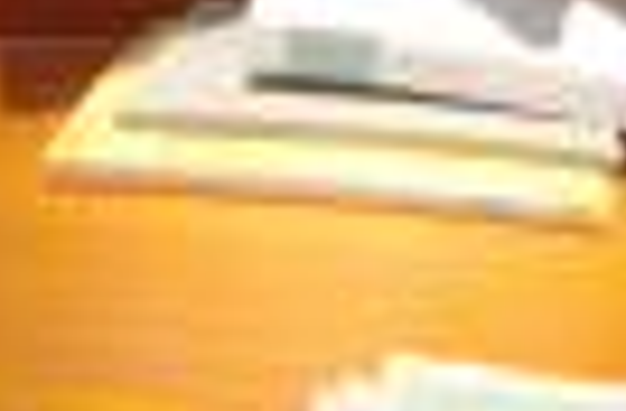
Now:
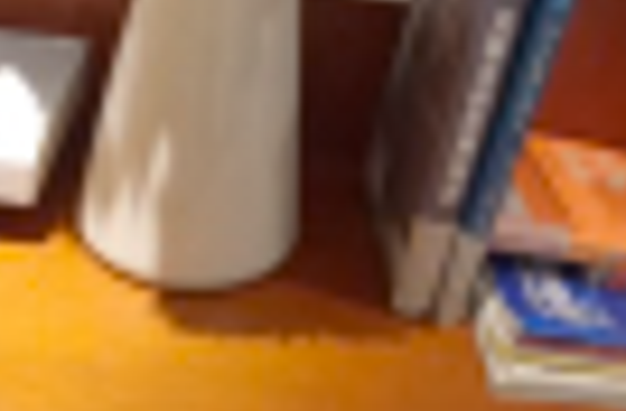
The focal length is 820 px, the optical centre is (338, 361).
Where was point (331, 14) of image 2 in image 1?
out of view
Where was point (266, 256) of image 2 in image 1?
out of view
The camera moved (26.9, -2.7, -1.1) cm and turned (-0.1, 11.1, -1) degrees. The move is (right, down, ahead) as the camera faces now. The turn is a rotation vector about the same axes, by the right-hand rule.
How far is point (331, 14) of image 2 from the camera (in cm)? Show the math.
In image 1: out of view, so can't triangulate
Depth by eye ≈ 52.1 cm
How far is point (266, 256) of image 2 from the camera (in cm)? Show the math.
In image 1: out of view, so can't triangulate
Depth by eye ≈ 46.1 cm
